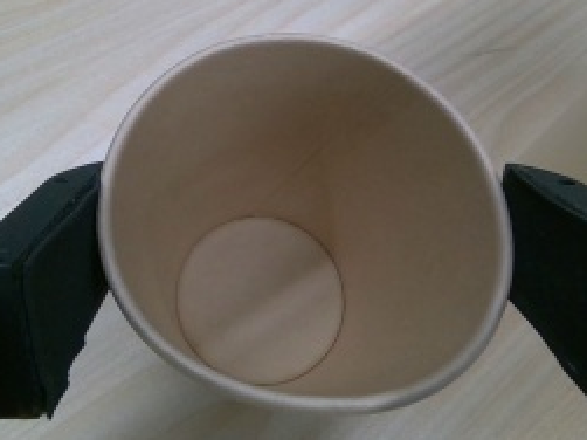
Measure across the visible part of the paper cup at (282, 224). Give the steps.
Physical size ≈ 6.9 cm
Edge pixels: (99, 224), (508, 224)
Size in the image = 508 − 99 = 409 px
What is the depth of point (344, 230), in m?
0.148
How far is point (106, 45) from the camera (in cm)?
20.5
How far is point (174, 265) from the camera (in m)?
0.145
